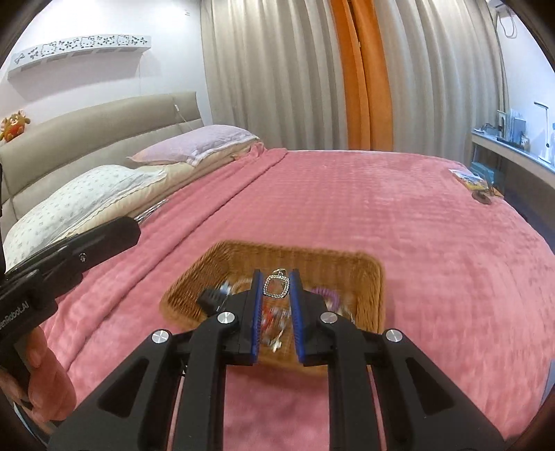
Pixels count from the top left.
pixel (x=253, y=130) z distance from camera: 1.98 metres
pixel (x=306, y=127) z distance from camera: 1.78 metres
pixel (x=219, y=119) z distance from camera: 2.03 metres
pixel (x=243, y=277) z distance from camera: 0.37 metres
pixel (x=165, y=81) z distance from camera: 1.33 metres
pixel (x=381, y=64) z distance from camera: 1.27 metres
